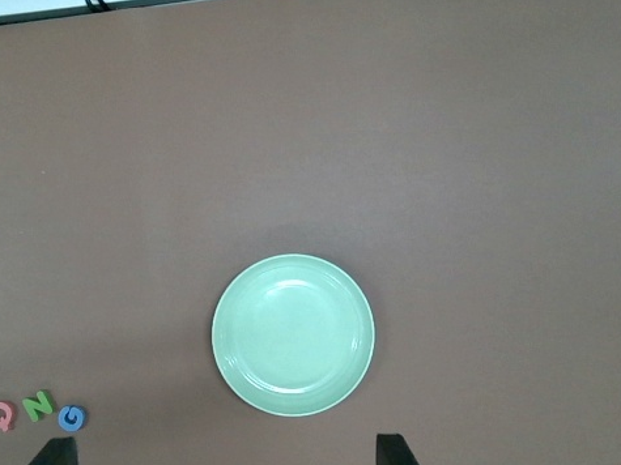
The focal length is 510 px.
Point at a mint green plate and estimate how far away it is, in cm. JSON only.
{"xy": [293, 320], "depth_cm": 63.7}
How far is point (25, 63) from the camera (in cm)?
63.9
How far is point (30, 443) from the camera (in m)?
0.636
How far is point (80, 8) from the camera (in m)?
0.649
